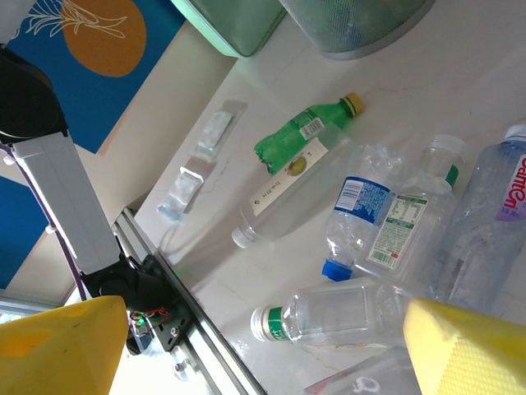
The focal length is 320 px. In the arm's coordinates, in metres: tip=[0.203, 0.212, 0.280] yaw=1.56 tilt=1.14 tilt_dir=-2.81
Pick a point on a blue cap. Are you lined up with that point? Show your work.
Blue cap: pixel (334, 271)
Where the gripper would land if lowered vertically: (447, 371)
Gap right in the picture ≈ -0.079 m
Gap up in the picture ≈ 0.096 m
Picture right, in the arm's axes = (cos(yaw), sin(yaw)) = (cos(1.56), sin(1.56)) = (0.011, 1.000)
Picture up, in the arm's axes = (-sin(yaw), cos(yaw)) = (-1.000, 0.011)
Move = gap right × picture right + gap up × picture up = -0.079 × (0.011, 1.000) + 0.096 × (-1.000, 0.011) = (-0.097, -0.078) m
New position = tip + move = (0.203, 0.212) + (-0.097, -0.078) = (0.106, 0.134) m
Length of the move = √((-0.097)² + (-0.078)²) = 0.124 m
Lined up (within 0.02 m)? 0.124 ≥ 0.02, so no
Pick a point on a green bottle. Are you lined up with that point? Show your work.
Green bottle: pixel (278, 147)
Where the gripper would land if lowered vertically: (447, 371)
Gap right in the picture ≈ -0.129 m
Gap up in the picture ≈ 0.273 m
Picture right, in the arm's axes = (cos(yaw), sin(yaw)) = (cos(1.56), sin(1.56)) = (0.011, 1.000)
Picture up, in the arm's axes = (-sin(yaw), cos(yaw)) = (-1.000, 0.011)
Move = gap right × picture right + gap up × picture up = -0.129 × (0.011, 1.000) + 0.273 × (-1.000, 0.011) = (-0.274, -0.126) m
New position = tip + move = (0.203, 0.212) + (-0.274, -0.126) = (-0.071, 0.086) m
Length of the move = √((-0.274)² + (-0.126)²) = 0.302 m
Lined up (within 0.02 m)? 0.302 ≥ 0.02, so no
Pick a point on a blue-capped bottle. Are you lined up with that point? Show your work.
Blue-capped bottle: pixel (366, 195)
Where the gripper would land if lowered vertically: (447, 371)
Gap right in the picture ≈ -0.026 m
Gap up in the picture ≈ 0.161 m
Picture right, in the arm's axes = (cos(yaw), sin(yaw)) = (cos(1.56), sin(1.56)) = (0.011, 1.000)
Picture up, in the arm's axes = (-sin(yaw), cos(yaw)) = (-1.000, 0.011)
Move = gap right × picture right + gap up × picture up = -0.026 × (0.011, 1.000) + 0.161 × (-1.000, 0.011) = (-0.161, -0.024) m
New position = tip + move = (0.203, 0.212) + (-0.161, -0.024) = (0.042, 0.188) m
Length of the move = √((-0.161)² + (-0.024)²) = 0.163 m
Lined up (within 0.02 m)? 0.163 ≥ 0.02, so no
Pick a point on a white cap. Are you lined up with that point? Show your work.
White cap: pixel (445, 141)
Where the gripper would land if lowered vertically: (447, 371)
Gap right in the picture ≈ 0.059 m
Gap up in the picture ≈ 0.199 m
Picture right, in the arm's axes = (cos(yaw), sin(yaw)) = (cos(1.56), sin(1.56)) = (0.011, 1.000)
Picture up, in the arm's axes = (-sin(yaw), cos(yaw)) = (-1.000, 0.011)
Move = gap right × picture right + gap up × picture up = 0.059 × (0.011, 1.000) + 0.199 × (-1.000, 0.011) = (-0.198, 0.061) m
New position = tip + move = (0.203, 0.212) + (-0.198, 0.061) = (0.005, 0.273) m
Length of the move = √((-0.198)² + 0.061²) = 0.207 m
Lined up (within 0.02 m)? 0.207 ≥ 0.02, so no
